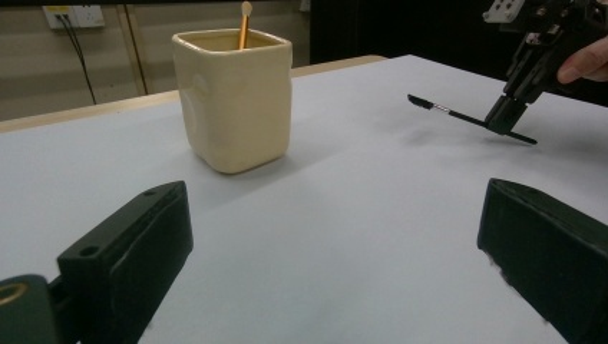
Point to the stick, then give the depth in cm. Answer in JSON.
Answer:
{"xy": [244, 25], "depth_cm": 29.3}

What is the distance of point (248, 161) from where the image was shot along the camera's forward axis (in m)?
0.282

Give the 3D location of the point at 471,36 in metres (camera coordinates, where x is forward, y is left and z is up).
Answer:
(1.074, -0.579, 0.472)

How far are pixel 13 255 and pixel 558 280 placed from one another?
284 millimetres

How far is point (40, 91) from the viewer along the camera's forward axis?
115.6 cm

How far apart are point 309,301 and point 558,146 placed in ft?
1.208

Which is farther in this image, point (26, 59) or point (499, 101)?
point (26, 59)

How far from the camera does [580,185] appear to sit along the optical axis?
0.998 ft

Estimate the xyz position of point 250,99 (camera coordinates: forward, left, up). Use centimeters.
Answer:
(25.0, 4.4, 5.8)

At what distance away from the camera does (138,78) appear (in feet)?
4.503

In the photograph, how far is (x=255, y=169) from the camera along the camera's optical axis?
0.298 meters

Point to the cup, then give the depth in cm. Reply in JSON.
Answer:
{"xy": [234, 101], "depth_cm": 24.2}

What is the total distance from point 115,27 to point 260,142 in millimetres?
1308

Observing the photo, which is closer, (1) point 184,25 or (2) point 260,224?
(2) point 260,224

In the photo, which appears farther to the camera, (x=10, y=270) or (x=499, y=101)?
(x=499, y=101)

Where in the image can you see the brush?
(459,116)

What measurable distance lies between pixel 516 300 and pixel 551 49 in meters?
0.248

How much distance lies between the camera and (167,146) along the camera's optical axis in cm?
32.4

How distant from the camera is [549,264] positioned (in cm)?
7.3

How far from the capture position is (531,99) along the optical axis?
32.2cm
